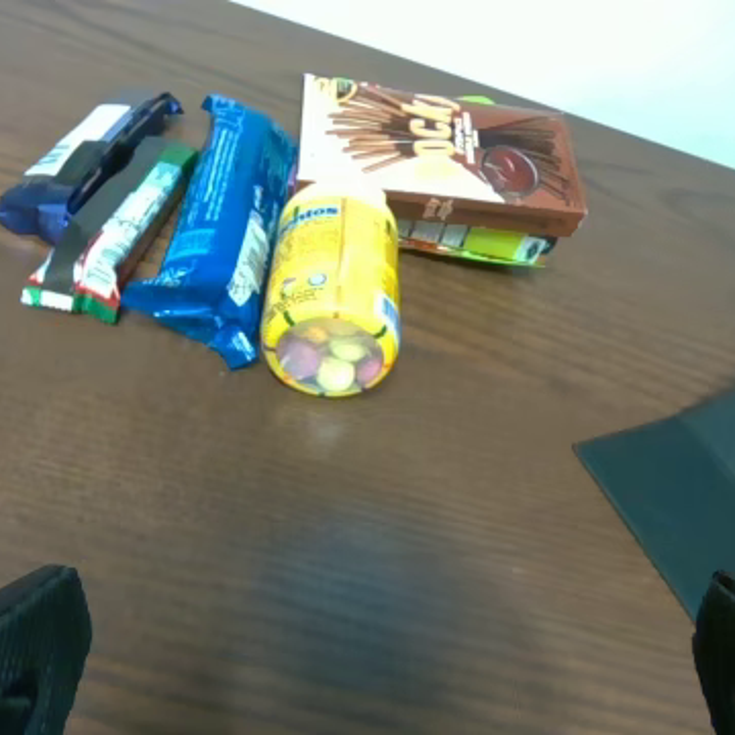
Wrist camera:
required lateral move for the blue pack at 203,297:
Left
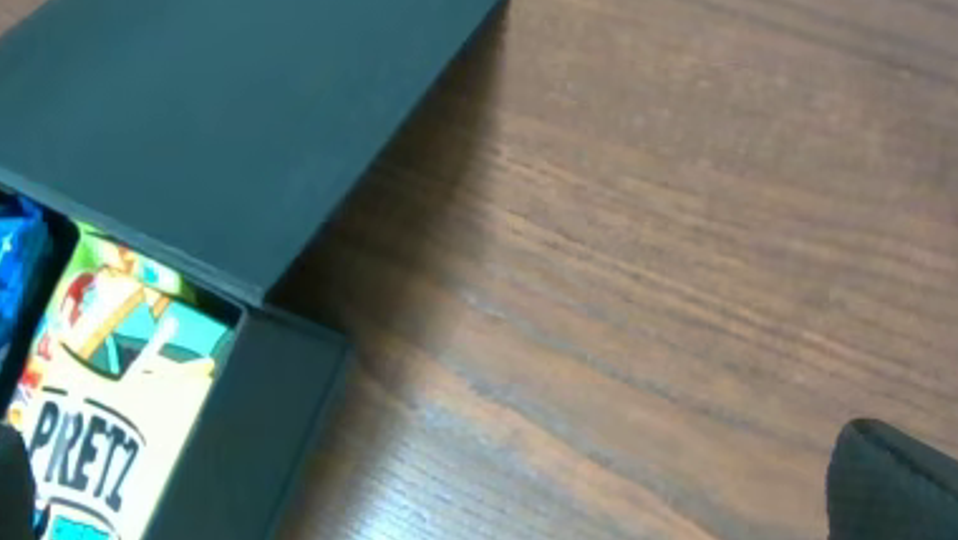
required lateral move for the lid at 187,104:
Left
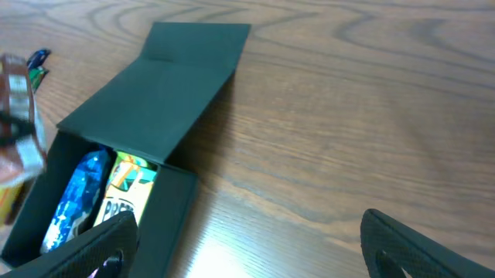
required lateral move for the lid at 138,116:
Left
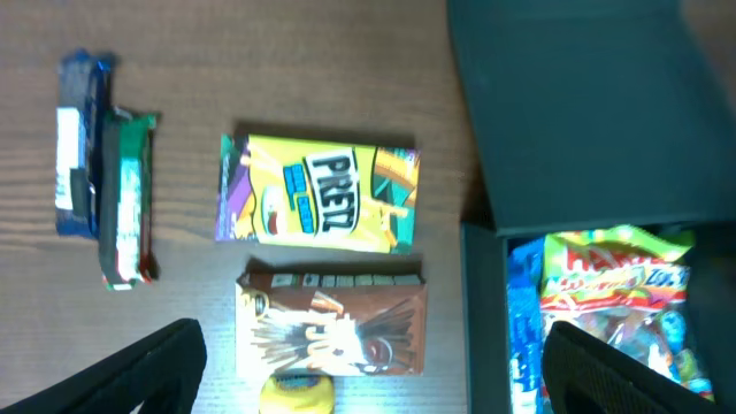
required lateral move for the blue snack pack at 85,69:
Left
